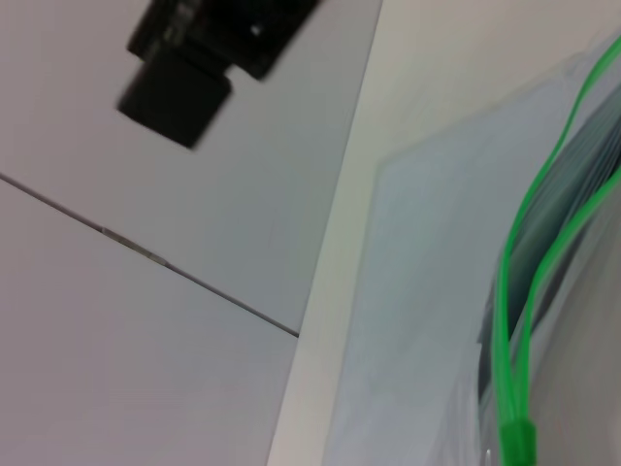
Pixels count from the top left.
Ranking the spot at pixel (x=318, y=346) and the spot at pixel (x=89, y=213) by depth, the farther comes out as the spot at pixel (x=318, y=346).
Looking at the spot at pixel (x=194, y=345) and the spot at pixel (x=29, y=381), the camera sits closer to the spot at pixel (x=29, y=381).
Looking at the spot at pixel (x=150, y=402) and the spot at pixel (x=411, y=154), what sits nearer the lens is the spot at pixel (x=150, y=402).
